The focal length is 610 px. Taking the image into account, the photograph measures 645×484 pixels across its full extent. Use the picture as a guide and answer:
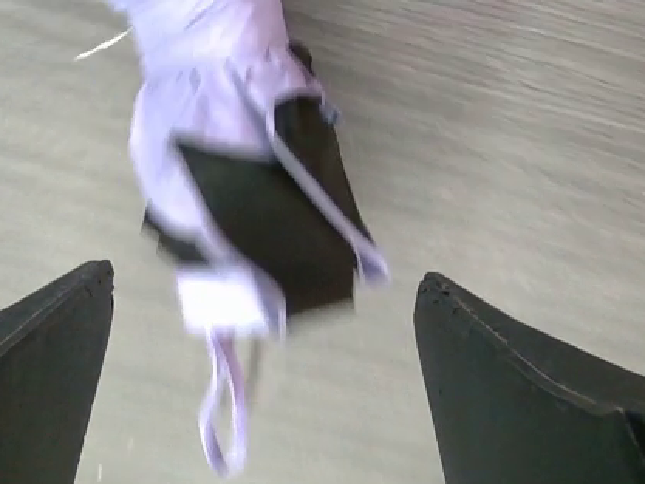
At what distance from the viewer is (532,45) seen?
237mm

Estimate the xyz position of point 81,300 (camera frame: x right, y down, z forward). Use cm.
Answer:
(-5.1, 1.2, 12.5)

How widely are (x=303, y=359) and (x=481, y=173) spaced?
0.111 m

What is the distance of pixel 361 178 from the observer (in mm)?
251

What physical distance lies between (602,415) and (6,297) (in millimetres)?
261

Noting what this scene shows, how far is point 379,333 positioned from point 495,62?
122 millimetres

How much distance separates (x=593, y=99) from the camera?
0.243m

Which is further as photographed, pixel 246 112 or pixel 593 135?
pixel 593 135

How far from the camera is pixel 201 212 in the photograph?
17.9 cm

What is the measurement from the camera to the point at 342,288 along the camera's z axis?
19.9cm

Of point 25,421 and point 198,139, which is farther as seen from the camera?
point 198,139

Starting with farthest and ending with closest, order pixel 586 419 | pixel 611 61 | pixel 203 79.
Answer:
pixel 611 61 > pixel 203 79 > pixel 586 419

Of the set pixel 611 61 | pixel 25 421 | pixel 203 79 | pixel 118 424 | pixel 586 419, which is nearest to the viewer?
pixel 586 419

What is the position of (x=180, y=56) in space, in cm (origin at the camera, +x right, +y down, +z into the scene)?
(-4.2, -5.5, 17.5)

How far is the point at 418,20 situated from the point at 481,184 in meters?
0.070

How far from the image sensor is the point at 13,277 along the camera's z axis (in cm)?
26.2

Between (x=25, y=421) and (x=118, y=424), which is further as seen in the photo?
(x=118, y=424)

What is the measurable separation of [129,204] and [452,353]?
0.571 feet

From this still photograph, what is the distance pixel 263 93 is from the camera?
7.02 inches

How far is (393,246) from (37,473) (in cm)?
17.9

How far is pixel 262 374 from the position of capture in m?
0.276

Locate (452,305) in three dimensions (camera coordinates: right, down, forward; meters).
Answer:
(0.025, 0.012, 0.123)

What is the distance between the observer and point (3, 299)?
0.870ft
